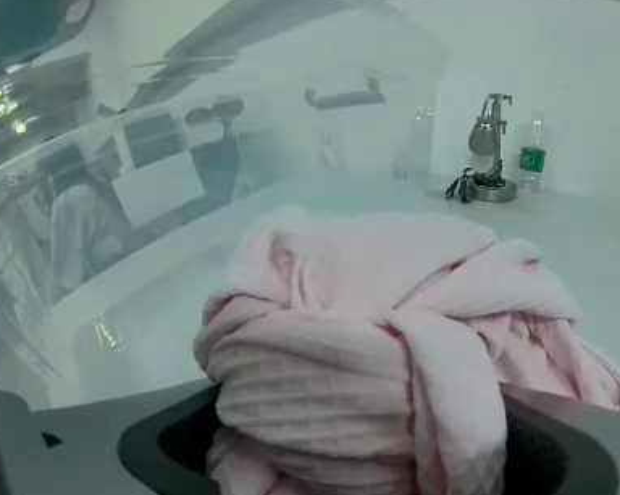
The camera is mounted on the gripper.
Q: How far from the spot at pixel (438,128) is the spot at pixel (204,411)?
A: 8.7 inches
B: 20.8 inches
C: 32.2 inches
D: 13.5 inches
A: C: 32.2 inches
Q: How far from the spot at pixel (159,213) is the spot at pixel (220,170)?
A: 6.9 inches
B: 11.4 inches
C: 4.2 inches
D: 2.6 inches
A: A: 6.9 inches
Q: How far from the spot at pixel (506,157) is the spot at pixel (360,86)?
A: 18.4 inches
B: 10.7 inches
A: A: 18.4 inches
